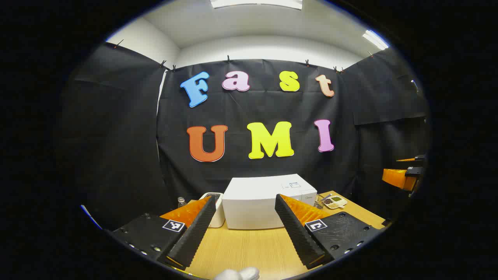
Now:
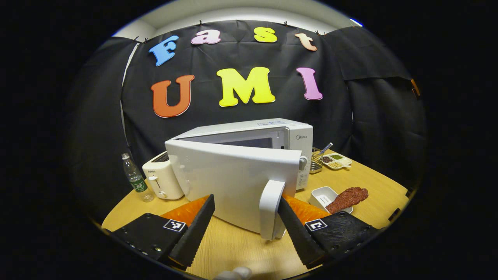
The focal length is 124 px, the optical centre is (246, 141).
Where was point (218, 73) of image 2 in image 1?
[248, 126]
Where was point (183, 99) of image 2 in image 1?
[217, 148]
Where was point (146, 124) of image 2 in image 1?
[181, 163]
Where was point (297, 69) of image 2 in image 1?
[315, 122]
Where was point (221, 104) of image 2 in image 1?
[250, 156]
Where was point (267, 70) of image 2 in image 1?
[290, 124]
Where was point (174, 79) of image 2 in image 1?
[209, 126]
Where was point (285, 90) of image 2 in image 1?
[303, 143]
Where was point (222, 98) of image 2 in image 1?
[251, 151]
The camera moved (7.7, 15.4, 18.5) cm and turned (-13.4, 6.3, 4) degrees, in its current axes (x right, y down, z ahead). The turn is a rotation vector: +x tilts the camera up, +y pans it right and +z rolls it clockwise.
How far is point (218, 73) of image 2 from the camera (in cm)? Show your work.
Match in image 1: (248, 126)
Lens distortion: too large to triangulate
Depth ≈ 63.2 cm
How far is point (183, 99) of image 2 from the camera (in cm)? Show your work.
Match in image 1: (217, 148)
Lens distortion: too large to triangulate
Depth ≈ 62.0 cm
